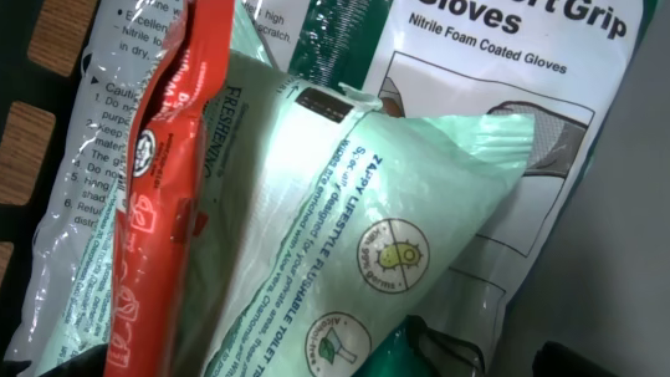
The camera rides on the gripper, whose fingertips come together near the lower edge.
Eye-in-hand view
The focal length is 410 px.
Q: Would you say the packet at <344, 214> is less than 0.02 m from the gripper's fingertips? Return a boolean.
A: false
